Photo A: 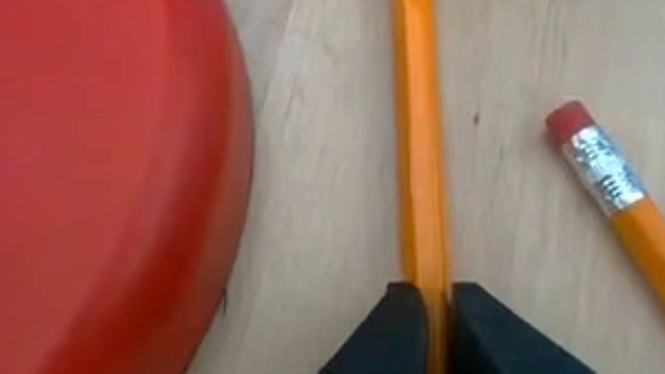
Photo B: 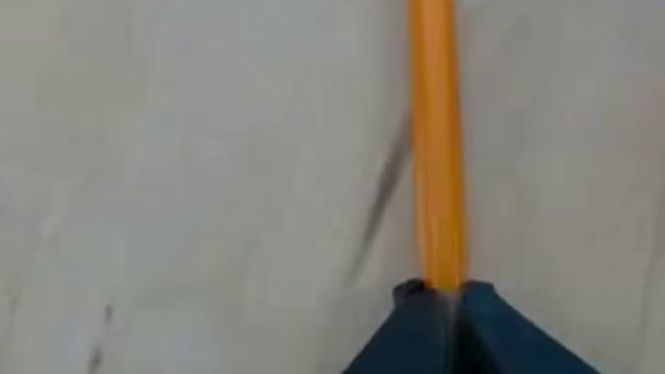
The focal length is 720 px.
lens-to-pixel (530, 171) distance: 9.9 cm
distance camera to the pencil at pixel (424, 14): 10.4 cm
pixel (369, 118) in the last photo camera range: 10.4 cm
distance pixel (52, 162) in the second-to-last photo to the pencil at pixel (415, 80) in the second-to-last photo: 5.9 cm
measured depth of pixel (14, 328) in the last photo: 10.3 cm
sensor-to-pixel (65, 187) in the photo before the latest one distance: 9.7 cm
